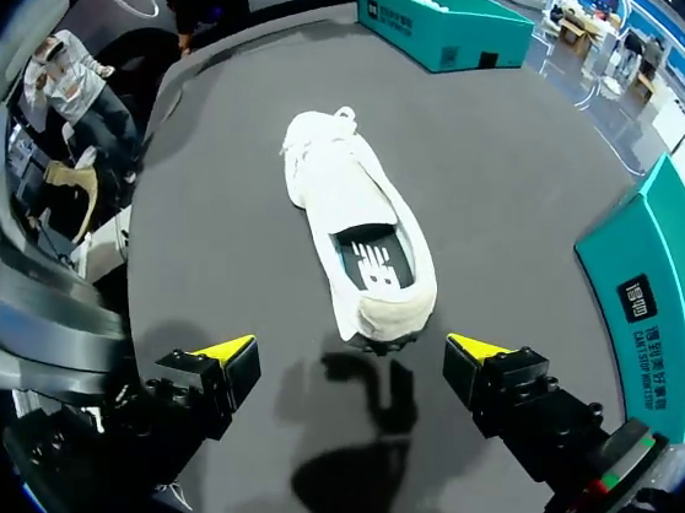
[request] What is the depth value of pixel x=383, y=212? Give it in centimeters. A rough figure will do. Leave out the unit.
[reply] 21
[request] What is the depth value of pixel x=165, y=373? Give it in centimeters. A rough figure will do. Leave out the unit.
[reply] 6
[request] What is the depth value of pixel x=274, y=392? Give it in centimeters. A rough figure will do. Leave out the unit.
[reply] 24
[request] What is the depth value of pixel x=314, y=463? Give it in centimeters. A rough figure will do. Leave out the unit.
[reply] 20
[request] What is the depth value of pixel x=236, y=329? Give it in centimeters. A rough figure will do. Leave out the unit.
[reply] 26
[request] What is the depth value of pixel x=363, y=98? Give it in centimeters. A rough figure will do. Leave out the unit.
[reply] 37
